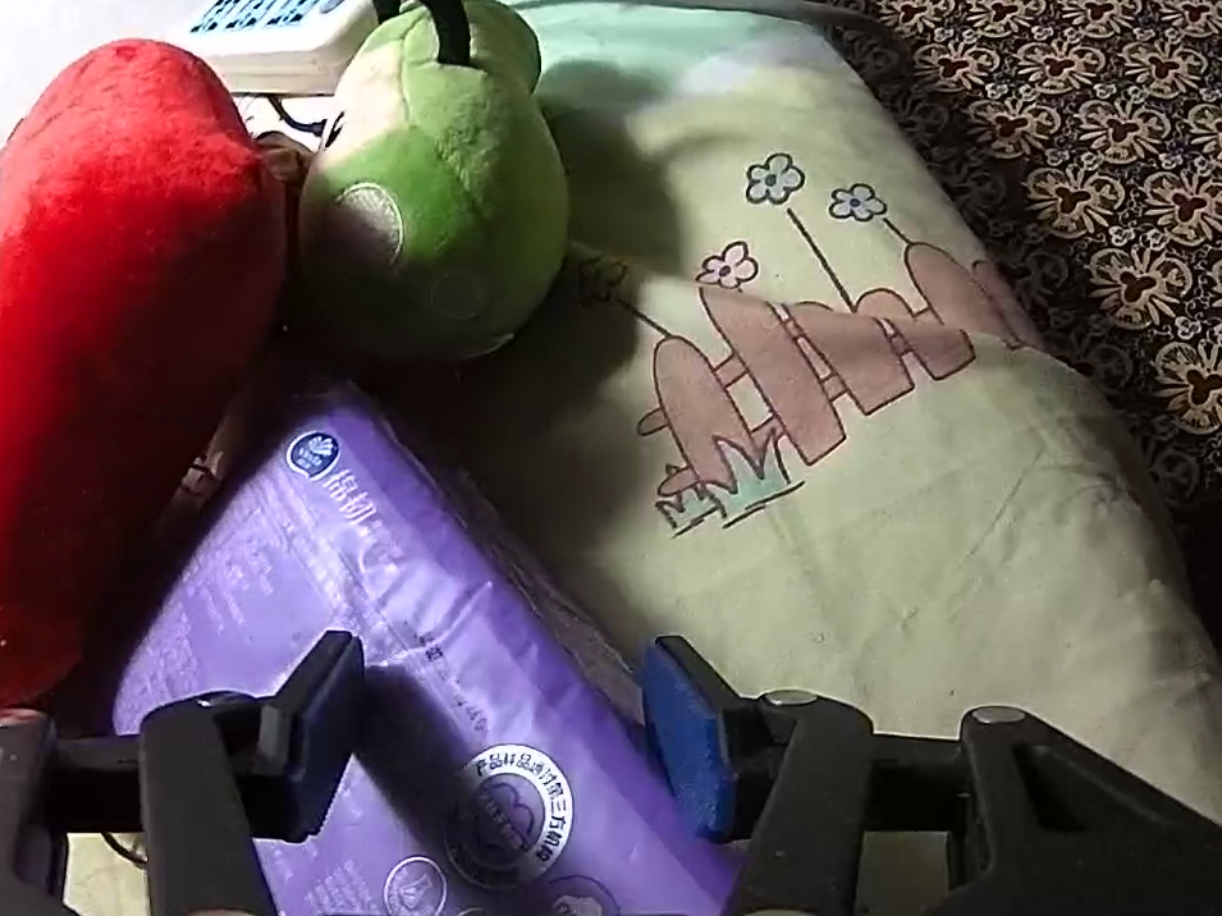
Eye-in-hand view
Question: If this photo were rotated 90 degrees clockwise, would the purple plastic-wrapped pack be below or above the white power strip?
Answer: Below

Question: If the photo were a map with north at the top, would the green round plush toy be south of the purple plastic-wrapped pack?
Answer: No

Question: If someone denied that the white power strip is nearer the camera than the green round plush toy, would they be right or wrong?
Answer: Right

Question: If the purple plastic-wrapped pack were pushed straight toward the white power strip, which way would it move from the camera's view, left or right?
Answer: Left

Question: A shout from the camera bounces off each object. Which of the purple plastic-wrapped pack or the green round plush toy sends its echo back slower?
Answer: The green round plush toy

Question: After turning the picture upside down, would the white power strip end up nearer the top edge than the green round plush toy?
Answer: No

